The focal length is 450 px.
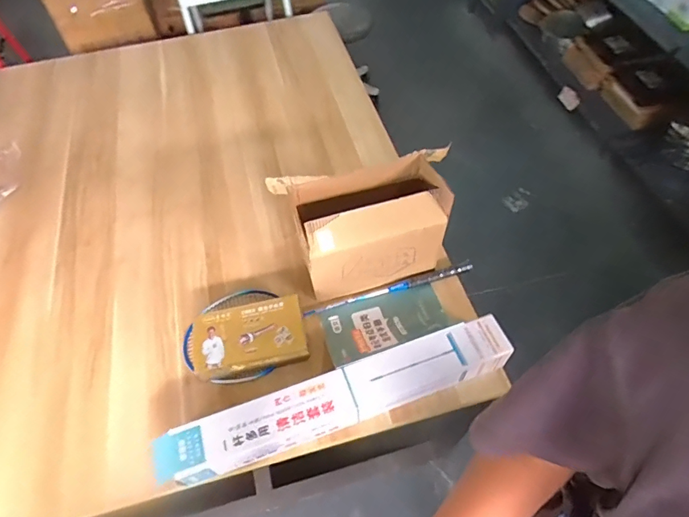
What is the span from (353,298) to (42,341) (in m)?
0.670

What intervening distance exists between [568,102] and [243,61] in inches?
60.72

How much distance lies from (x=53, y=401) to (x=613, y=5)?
7.833ft

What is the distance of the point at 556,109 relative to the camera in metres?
2.218

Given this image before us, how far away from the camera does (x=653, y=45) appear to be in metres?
1.739

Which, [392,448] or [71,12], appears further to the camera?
[71,12]

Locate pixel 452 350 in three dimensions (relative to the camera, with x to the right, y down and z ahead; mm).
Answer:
(201, 170, 832)

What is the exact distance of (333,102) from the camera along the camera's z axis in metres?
1.331

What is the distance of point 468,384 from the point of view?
887 mm

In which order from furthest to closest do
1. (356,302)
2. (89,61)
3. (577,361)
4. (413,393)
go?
(89,61) → (356,302) → (413,393) → (577,361)

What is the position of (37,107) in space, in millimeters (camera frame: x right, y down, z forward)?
(-937, -460, 1370)

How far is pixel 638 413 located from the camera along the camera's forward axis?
0.240 m

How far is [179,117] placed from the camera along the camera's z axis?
1350mm

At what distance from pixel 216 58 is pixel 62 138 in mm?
555

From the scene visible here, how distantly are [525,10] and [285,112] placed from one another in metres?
1.724

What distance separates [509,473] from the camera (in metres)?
0.430

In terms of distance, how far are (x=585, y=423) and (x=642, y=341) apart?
0.108 meters

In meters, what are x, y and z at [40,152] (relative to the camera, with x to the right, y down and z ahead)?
(-0.868, -0.303, 1.281)

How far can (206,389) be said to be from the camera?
91.1 cm

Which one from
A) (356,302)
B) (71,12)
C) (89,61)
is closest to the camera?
(356,302)

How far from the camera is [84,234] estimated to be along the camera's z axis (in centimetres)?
111.3

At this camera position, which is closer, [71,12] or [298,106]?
[298,106]

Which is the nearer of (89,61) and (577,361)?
(577,361)
